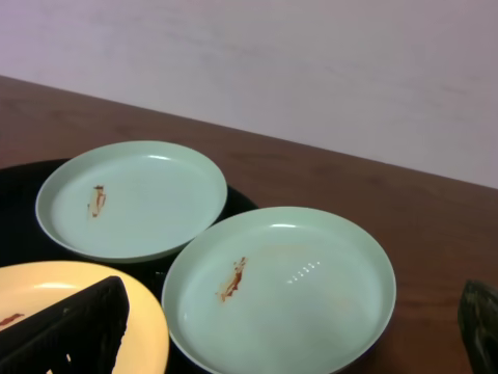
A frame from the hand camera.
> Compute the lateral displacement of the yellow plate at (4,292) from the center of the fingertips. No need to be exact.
Left by 8 inches.
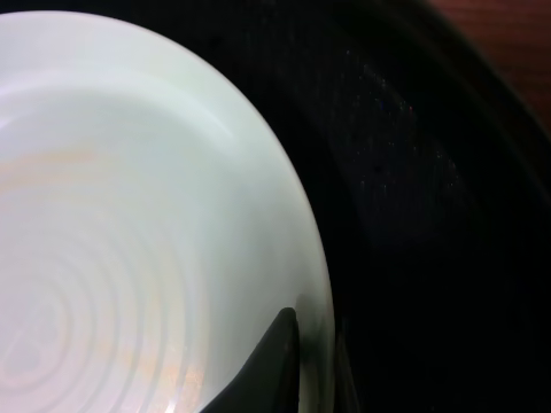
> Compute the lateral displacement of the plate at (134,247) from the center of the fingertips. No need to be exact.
Left by 2 inches.
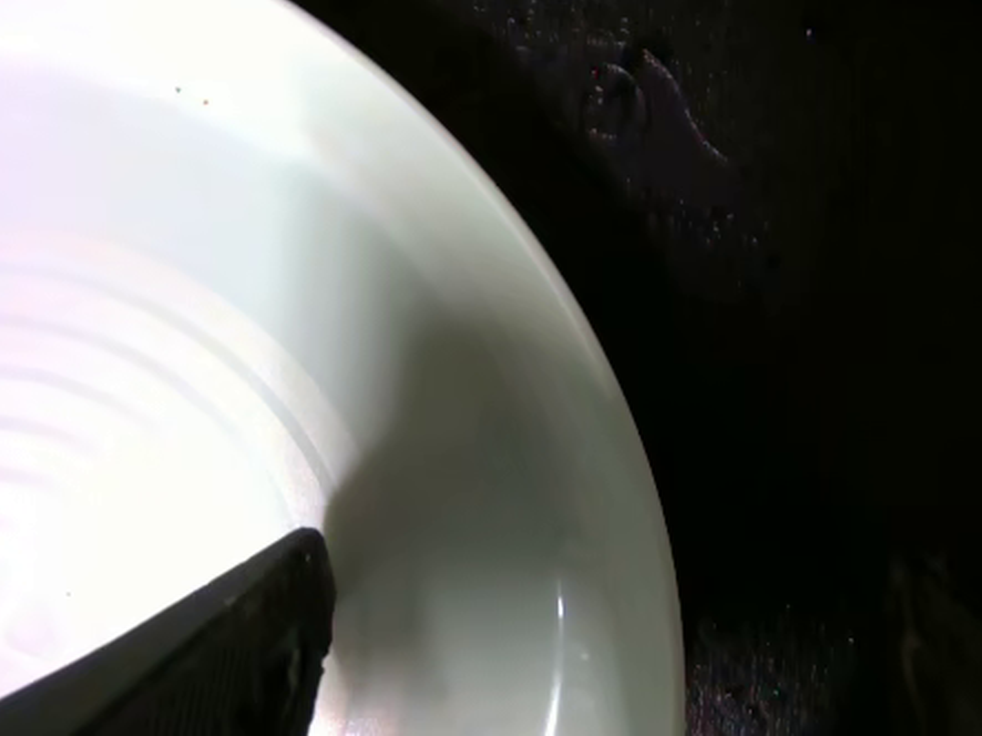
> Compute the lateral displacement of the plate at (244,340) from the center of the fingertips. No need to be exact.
Left by 2 inches.
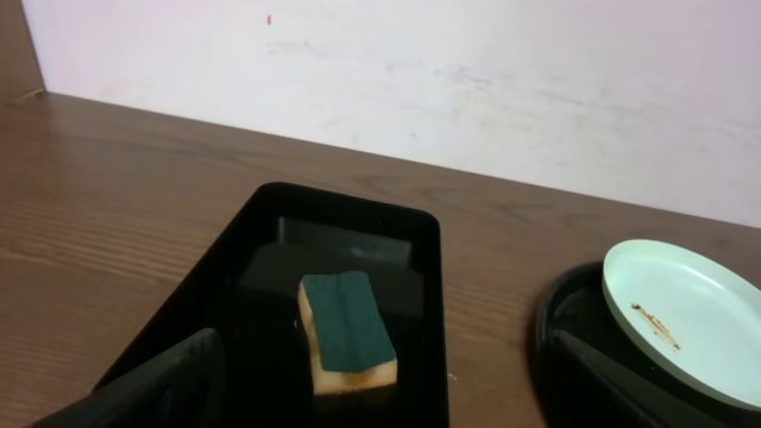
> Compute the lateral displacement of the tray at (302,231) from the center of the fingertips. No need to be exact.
Left by 3 inches.
